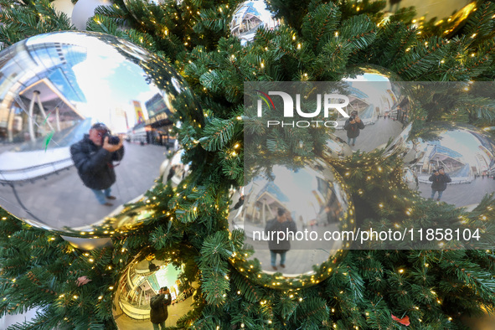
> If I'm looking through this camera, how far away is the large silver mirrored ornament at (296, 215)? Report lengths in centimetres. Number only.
44.5
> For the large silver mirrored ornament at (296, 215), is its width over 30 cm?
no
